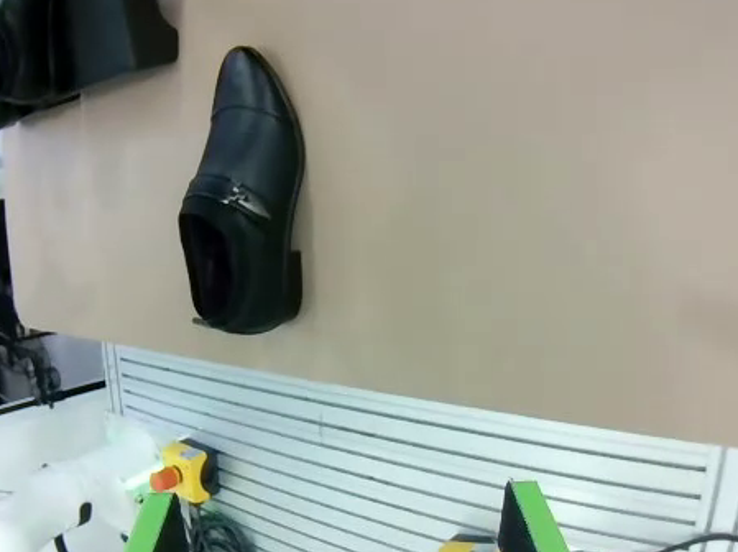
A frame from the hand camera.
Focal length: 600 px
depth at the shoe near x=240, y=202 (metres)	0.497
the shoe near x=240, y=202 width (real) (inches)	3.8
